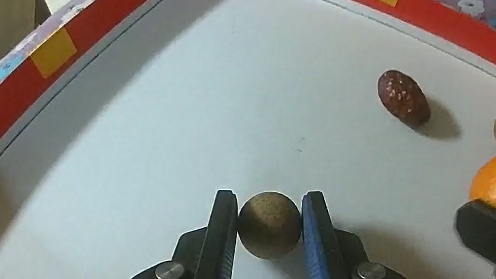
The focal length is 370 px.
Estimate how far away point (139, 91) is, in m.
0.174
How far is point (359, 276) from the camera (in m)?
0.078
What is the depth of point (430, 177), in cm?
14.9
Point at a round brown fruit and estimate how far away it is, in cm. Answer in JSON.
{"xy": [270, 221], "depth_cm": 11.6}
